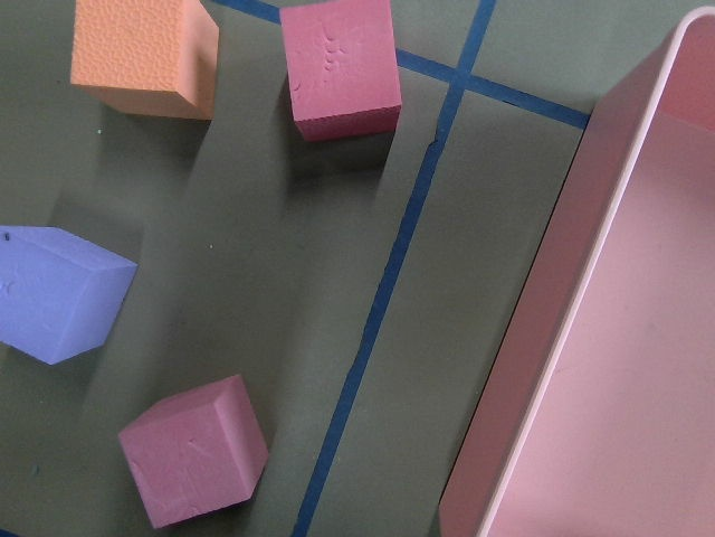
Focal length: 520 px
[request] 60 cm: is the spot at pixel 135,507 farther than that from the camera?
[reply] No
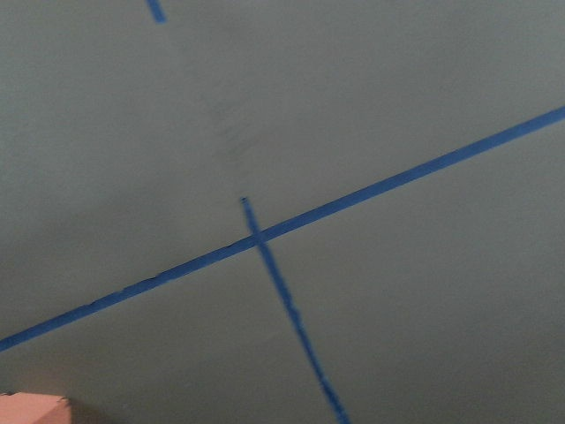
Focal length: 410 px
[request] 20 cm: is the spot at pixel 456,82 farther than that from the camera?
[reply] Yes
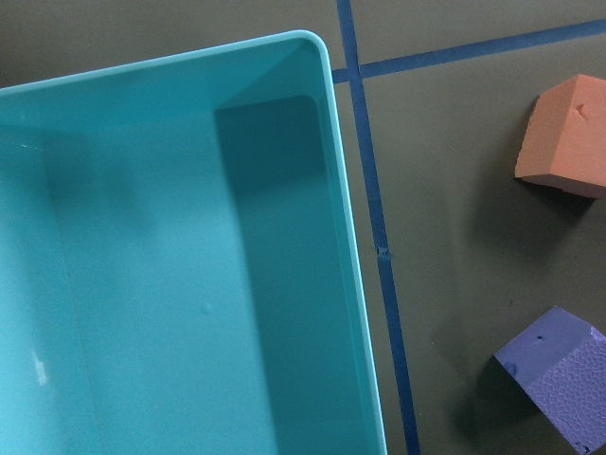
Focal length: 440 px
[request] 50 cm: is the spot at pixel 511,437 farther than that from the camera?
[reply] No
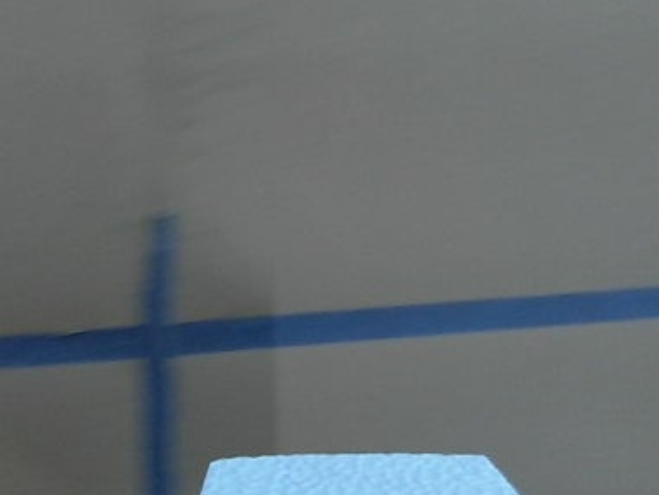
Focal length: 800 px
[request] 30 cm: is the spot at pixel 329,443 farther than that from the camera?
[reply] No
